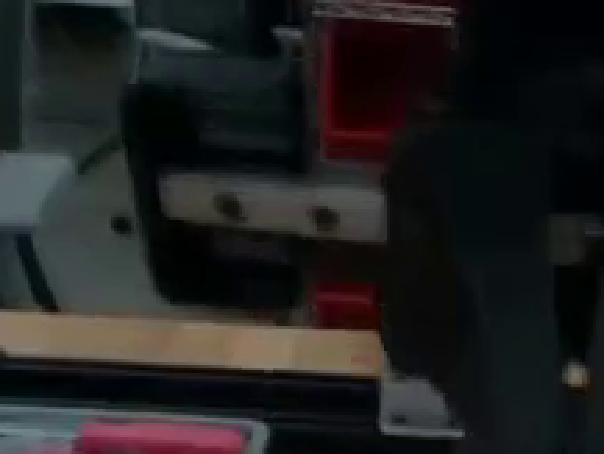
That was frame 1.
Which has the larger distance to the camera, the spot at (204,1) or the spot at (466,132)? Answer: spot at (204,1)
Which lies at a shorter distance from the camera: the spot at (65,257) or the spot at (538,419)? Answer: spot at (538,419)
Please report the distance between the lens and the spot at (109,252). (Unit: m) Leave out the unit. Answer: 3.10
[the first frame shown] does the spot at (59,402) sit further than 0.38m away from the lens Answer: yes
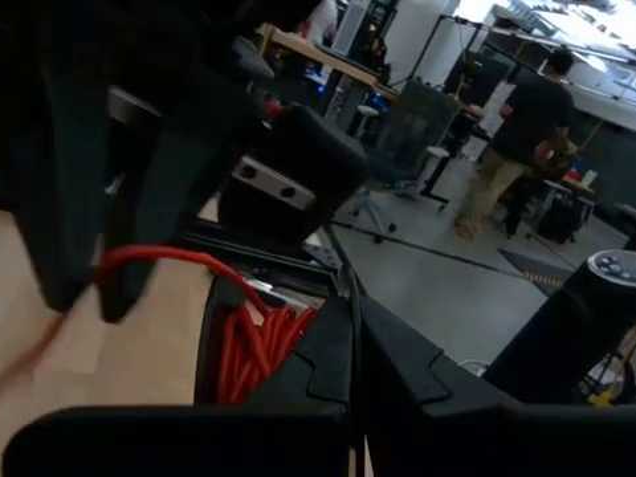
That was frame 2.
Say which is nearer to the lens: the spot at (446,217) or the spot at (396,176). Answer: spot at (396,176)
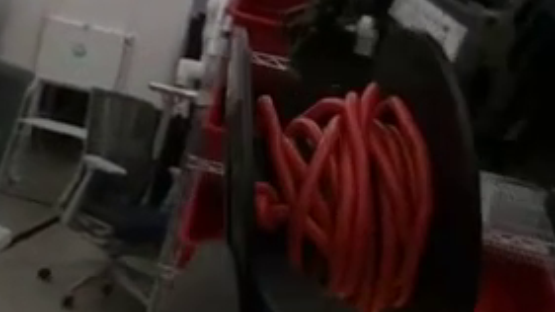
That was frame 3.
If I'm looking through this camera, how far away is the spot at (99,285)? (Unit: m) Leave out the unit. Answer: 3.19
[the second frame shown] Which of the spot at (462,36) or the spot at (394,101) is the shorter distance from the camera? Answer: spot at (394,101)
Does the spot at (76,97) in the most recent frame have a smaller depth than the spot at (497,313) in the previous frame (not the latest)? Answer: no
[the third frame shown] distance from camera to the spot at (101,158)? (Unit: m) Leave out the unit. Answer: 3.01
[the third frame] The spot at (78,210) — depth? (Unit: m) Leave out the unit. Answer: 3.05
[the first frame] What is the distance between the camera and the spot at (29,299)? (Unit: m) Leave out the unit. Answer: 1.22
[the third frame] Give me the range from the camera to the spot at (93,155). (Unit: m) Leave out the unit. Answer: 3.20
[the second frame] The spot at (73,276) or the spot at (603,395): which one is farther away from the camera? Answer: spot at (603,395)
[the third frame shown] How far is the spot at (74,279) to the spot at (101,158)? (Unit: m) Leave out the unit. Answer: 0.69
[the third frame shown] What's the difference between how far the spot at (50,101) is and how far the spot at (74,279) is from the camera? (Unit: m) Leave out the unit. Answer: 1.41
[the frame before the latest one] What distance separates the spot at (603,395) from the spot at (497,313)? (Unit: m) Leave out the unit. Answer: 0.93
